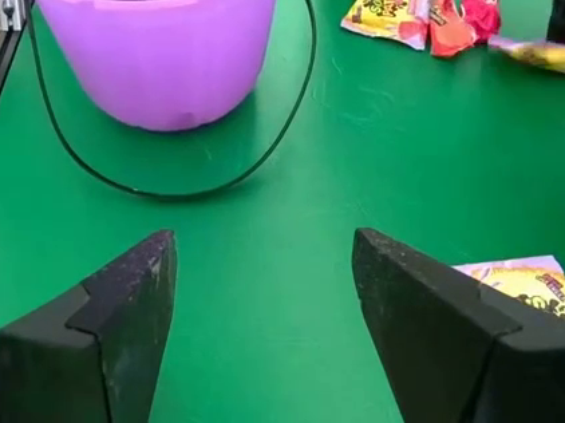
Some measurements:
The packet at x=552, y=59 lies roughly 38cm from the fingertips.
